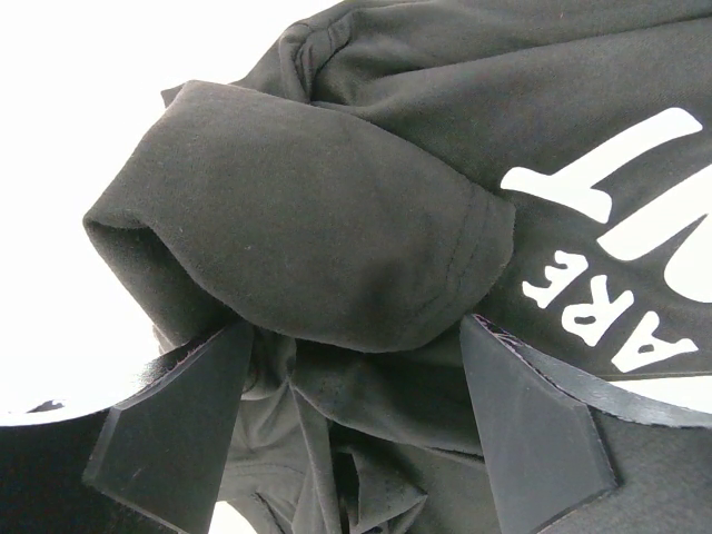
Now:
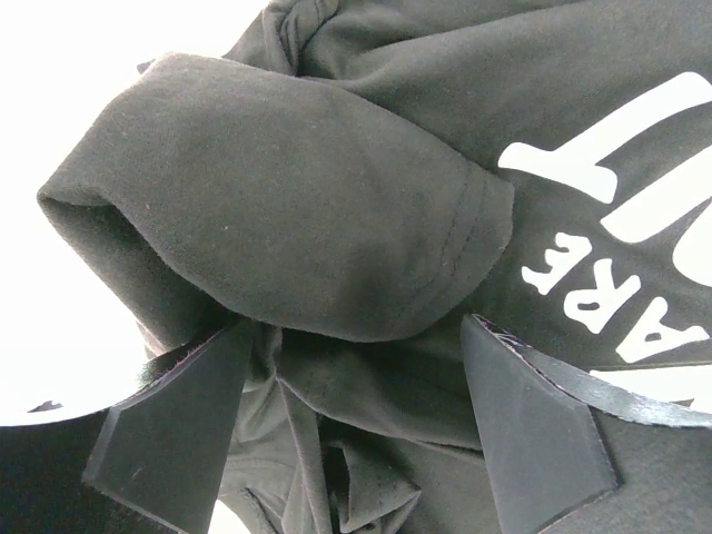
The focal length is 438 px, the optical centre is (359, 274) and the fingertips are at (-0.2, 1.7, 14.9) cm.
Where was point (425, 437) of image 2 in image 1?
[431, 443]
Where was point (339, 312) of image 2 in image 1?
[351, 324]
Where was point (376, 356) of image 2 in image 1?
[385, 366]
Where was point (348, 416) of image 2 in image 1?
[358, 423]
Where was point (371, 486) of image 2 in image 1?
[379, 491]
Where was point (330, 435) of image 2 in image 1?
[340, 441]
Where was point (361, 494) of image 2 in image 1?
[369, 498]
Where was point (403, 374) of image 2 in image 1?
[411, 383]
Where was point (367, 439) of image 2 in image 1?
[376, 445]
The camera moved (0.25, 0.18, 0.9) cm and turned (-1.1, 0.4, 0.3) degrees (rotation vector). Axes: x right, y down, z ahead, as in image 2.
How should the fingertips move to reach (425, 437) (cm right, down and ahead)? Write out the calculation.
Match in image 1: (431, 443)
Lens distortion: small
Corrected for the turn = (431, 443) rotated by (1.1, -0.4, -0.3) degrees = (428, 433)
Parallax in y = 433 - 437 = -4 px, too small to triangulate
Depth: about 13.8 cm
Right of the camera = (x - centre x) * depth / focal length = (425 - 359) * 13.8 / 438 = 2.1 cm
Down from the camera = (y - centre y) * depth / focal length = (437 - 274) * 13.8 / 438 = 5.1 cm
From the fingertips = (right, down, depth) - fingertips = (2.1, 5.1, 13.8) - (-0.2, 1.7, 14.9) = (2.3, 3.4, -1.1) cm
Would closing now pinch that exact spot? maybe
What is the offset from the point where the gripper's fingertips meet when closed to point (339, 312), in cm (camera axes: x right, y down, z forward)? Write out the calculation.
Match in image 1: (351, 324)
Lens distortion: small
Corrected for the turn = (351, 324) rotated by (1.1, -0.4, -0.3) degrees = (348, 316)
Parallax in x = 348 - 339 = 9 px, too small to triangulate
Depth: about 11.6 cm
Right of the camera = (x - centre x) * depth / focal length = (339 - 359) * 11.6 / 438 = -0.5 cm
Down from the camera = (y - centre y) * depth / focal length = (312 - 274) * 11.6 / 438 = 1.0 cm
From the fingertips = (right, down, depth) - fingertips = (-0.5, 1.0, 11.6) - (-0.2, 1.7, 14.9) = (-0.3, -0.7, -3.3) cm
Would closing now pinch that exact spot? no
